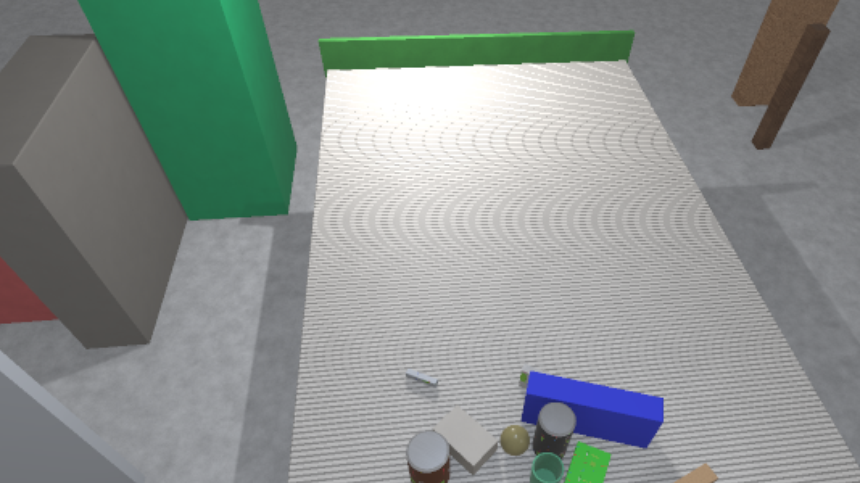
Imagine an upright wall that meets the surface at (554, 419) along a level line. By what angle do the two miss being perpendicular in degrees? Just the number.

0

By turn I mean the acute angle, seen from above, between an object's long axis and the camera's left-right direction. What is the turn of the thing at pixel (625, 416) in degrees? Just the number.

16

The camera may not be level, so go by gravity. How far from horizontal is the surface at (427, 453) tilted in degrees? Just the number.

0

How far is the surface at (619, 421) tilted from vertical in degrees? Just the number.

1

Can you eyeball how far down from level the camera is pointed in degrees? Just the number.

46

